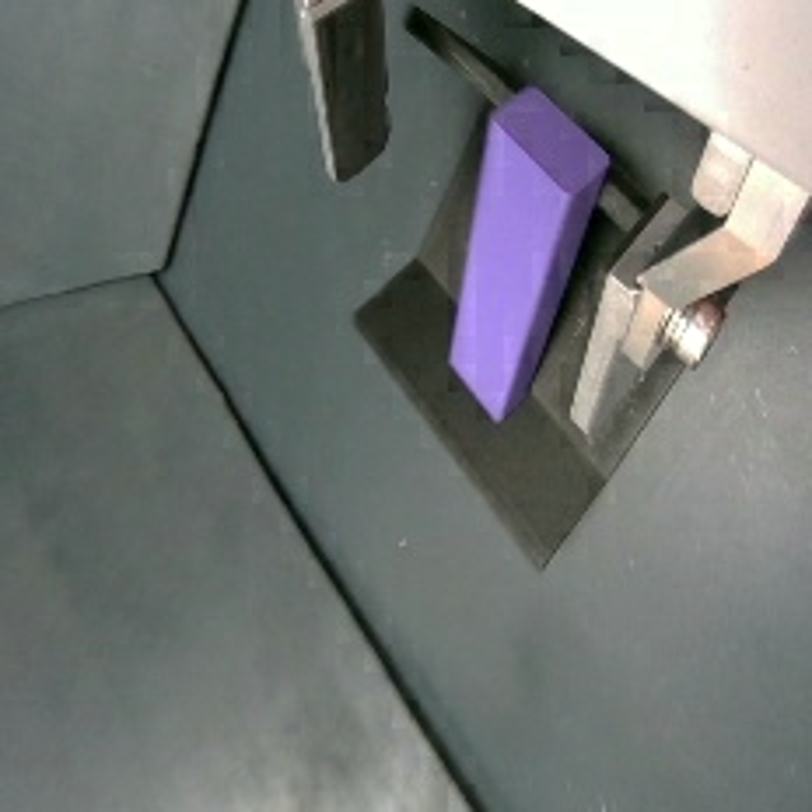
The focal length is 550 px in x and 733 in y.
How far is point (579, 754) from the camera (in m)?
0.253
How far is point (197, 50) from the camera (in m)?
0.330
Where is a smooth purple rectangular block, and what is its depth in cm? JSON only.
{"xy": [544, 180], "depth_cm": 15.6}
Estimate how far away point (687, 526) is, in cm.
22.0
